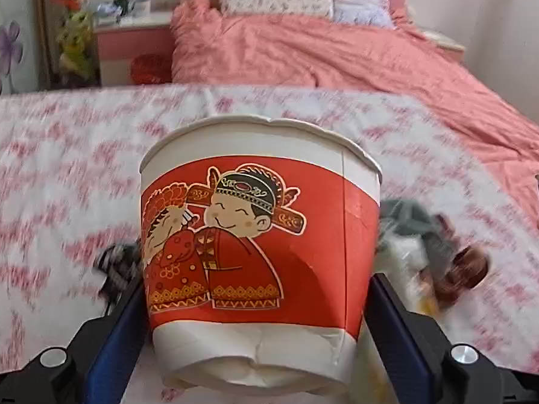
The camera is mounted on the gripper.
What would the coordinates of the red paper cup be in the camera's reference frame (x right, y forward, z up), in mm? 0, 96, -7
